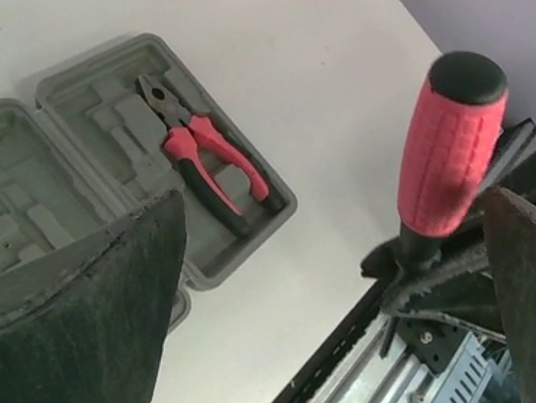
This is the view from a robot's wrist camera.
<question>is the screwdriver handle seen at (455, 128) thinner than 0.01 m across</question>
<answer>No.</answer>
<question>Estimate depth: the pliers seen at (190, 134).</question>
<answer>0.471 m.</answer>
<question>Give the depth of the screwdriver handle seen at (455, 128) relative to the camera.</question>
<answer>0.135 m.</answer>
